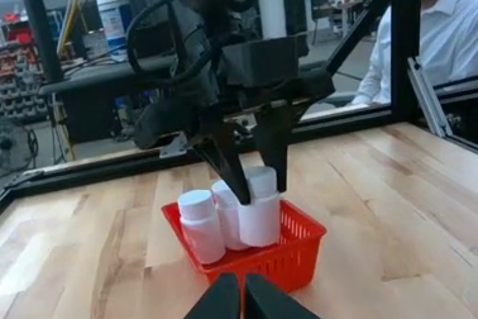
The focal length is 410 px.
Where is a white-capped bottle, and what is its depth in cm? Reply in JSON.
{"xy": [195, 201], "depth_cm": 38.6}
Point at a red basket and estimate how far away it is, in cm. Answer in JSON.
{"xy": [285, 260], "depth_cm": 34.3}
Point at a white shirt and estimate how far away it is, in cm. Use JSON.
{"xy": [459, 37], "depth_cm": 84.8}
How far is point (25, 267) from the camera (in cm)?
50.4
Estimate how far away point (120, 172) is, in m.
0.740
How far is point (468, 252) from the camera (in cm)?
36.6
